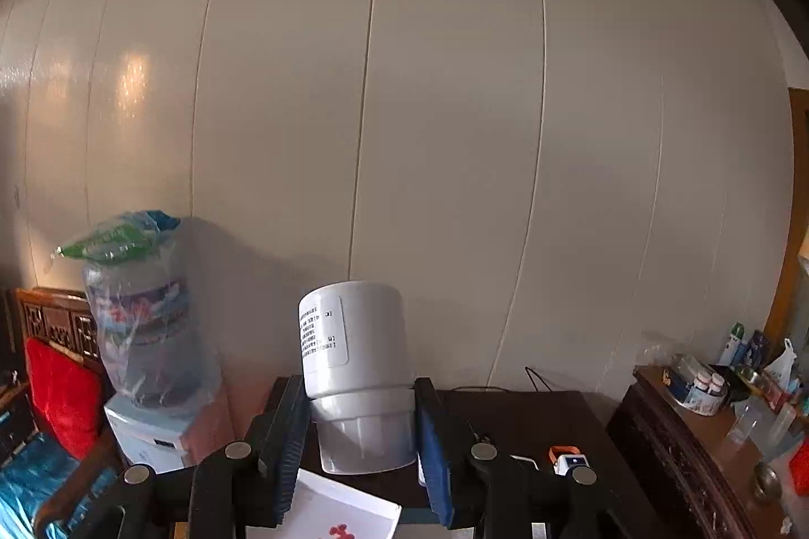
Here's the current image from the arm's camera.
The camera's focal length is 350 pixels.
In the real world, the longest dimension of the white plastic bottle is about 5.7 cm.
The width of the white plastic bottle is 3.3 cm.
The dark wooden table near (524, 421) and the white plastic bottle differ in depth, and the closer of them is the white plastic bottle.
